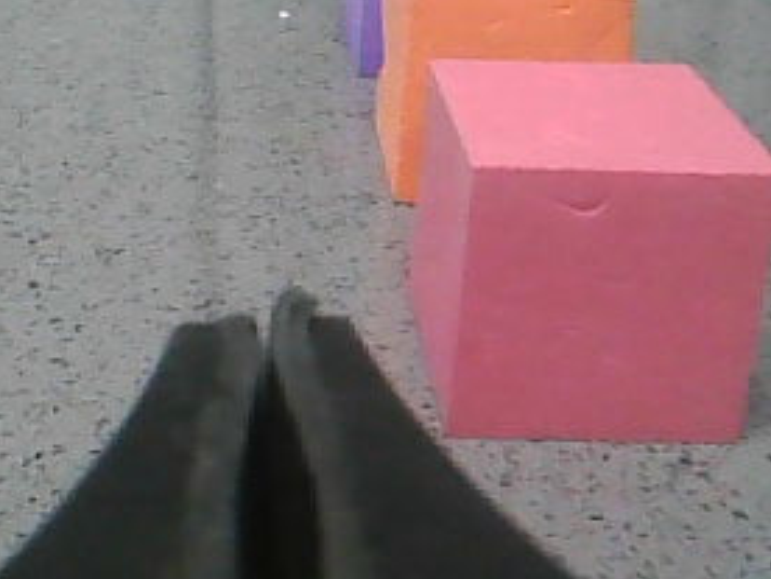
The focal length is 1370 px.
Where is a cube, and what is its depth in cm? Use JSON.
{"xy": [596, 230], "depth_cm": 26.2}
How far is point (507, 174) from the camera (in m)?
0.257
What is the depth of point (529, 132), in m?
0.270
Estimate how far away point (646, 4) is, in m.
0.558
